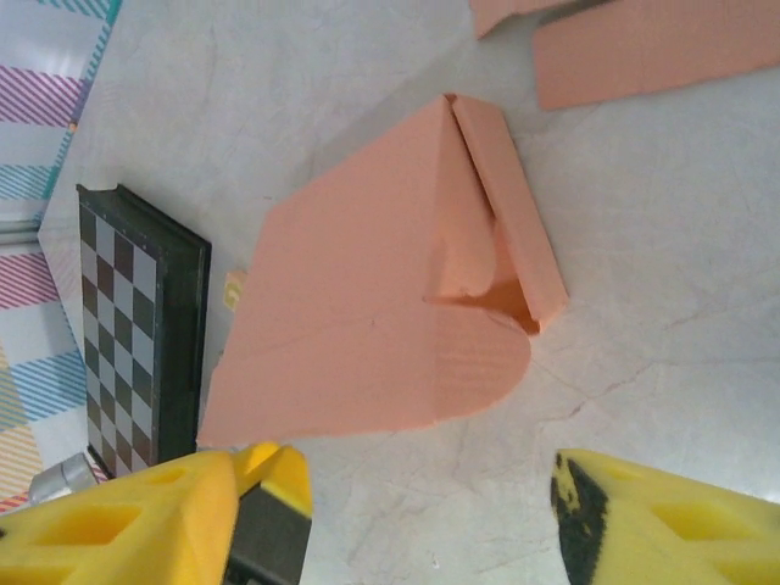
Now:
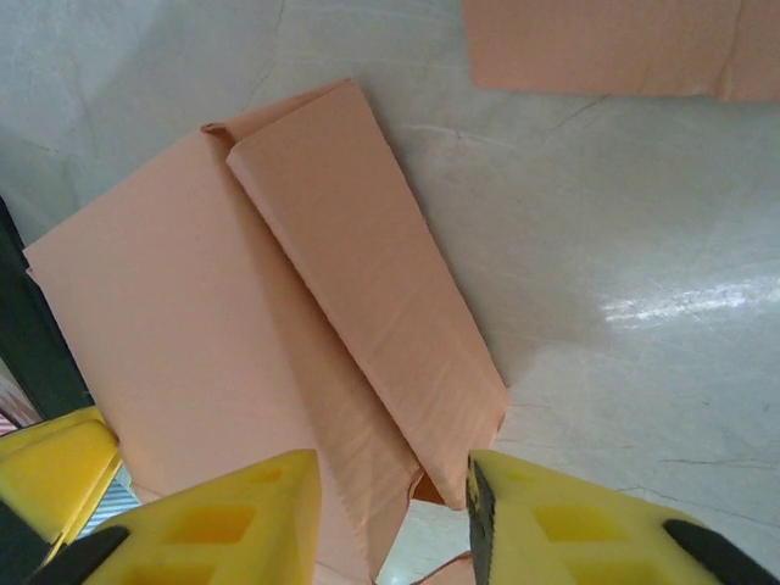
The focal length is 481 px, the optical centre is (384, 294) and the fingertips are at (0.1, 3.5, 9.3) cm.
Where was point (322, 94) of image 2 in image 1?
[488, 104]
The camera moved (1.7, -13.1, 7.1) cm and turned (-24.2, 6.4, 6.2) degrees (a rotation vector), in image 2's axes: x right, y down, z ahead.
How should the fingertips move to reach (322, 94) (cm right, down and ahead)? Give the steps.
In image 1: (488, 104)
Lens distortion: small
Corrected for the turn = (488, 104) rotated by (24.2, -6.4, -6.2) degrees = (416, -204)
Shift in y = -204 - 94 = -298 px
Pixels from centre = -204 - 294 = -498 px
Depth = (focal length · move down - pixels from centre · move ahead) / shift = (481 · (-13.1) - (-498) · 7.1) / (-298) = (-6301.1 - (-3535.8)) / (-298) = -2765.3 / (-298) = 9.3 cm
Right of the camera = (x - centre x) · depth / focal length = (322 - 384) · 9.3 / 481 = -1.2 cm
Down from the camera = (y - centre y) · depth / focal length = (94 - 294) · 9.3 / 481 = -3.9 cm
From the fingertips = (right, down, depth) - fingertips = (-1.2, -3.9, 9.3) - (0.1, 3.5, 9.3) = (-1.3, -7.4, 0.0) cm
Is that point where the fingertips would close? no
